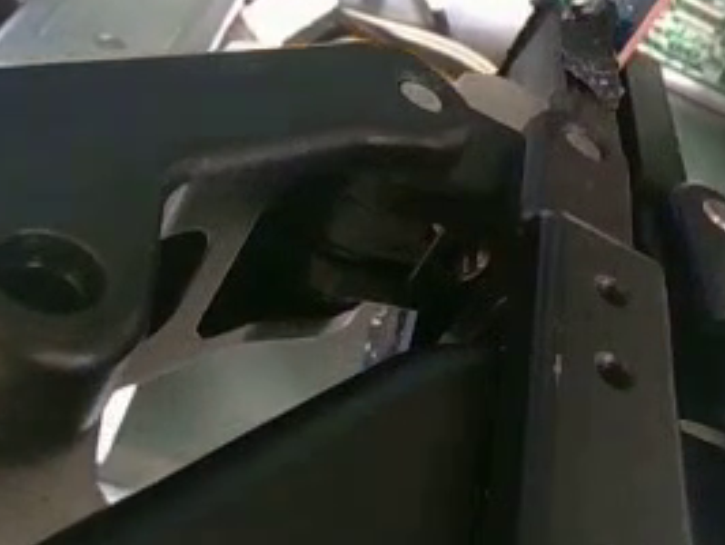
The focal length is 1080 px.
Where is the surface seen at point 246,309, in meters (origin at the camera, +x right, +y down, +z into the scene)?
(-0.011, 0.003, 0.106)

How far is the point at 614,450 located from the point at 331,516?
0.065ft

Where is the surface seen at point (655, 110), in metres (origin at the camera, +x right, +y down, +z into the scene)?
(0.039, -0.022, 0.141)

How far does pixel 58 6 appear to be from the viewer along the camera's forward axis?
0.219m

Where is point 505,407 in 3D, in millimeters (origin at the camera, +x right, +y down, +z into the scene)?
(11, 10, 80)

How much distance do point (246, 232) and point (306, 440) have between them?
1.14 inches

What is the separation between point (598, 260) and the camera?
0.096 metres

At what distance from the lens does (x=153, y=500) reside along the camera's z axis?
0.069m

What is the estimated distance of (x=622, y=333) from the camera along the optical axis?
8.7cm

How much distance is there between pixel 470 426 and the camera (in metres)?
0.082

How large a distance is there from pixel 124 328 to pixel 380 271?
0.138ft

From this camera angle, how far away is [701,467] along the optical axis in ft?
0.285

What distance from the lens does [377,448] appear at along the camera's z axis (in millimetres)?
78

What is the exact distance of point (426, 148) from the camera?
10.6 cm

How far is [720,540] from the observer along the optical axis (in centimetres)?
8.0

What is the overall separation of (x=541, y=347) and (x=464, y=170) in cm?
3.3

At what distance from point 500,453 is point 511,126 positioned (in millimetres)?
56
